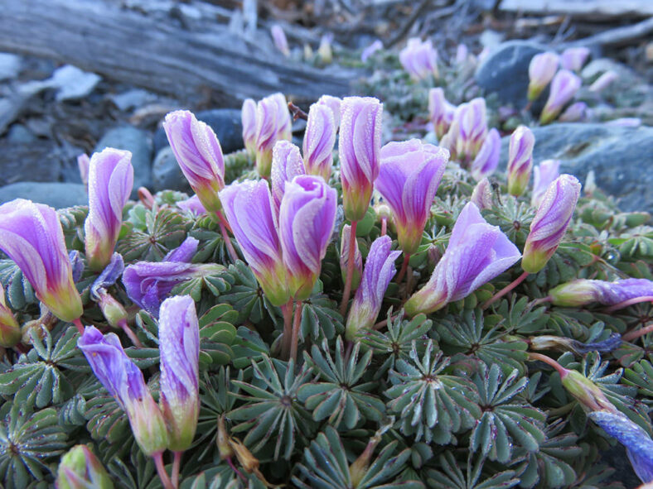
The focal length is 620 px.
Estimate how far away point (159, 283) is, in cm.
14.3
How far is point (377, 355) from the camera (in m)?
0.138
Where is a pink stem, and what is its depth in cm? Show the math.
Location: (349, 269)
Opposite edges: (343, 317), (355, 221)
Apparent span = √((355 − 343)² + (317 − 221)²) = 97 px
Physical span ≈ 2.1 cm
Distance = focal length × physical span ÷ apparent span = 620 × 2.1 ÷ 97 = 13.4 cm
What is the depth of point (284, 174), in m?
0.124
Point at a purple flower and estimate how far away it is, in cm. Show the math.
Location: (180, 370)
Opposite edges: (178, 295), (181, 451)
Apparent span = √((181 − 178)² + (451 − 295)²) = 156 px
Physical span ≈ 2.8 cm
Distance = focal length × physical span ÷ apparent span = 620 × 2.8 ÷ 156 = 11.1 cm
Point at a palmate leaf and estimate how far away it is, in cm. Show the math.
Location: (273, 407)
Opposite edges: (273, 457), (275, 359)
Apparent span = √((275 − 273)² + (457 − 359)²) = 98 px
Physical span ≈ 2.0 cm
Distance = focal length × physical span ÷ apparent span = 620 × 2.0 ÷ 98 = 12.7 cm
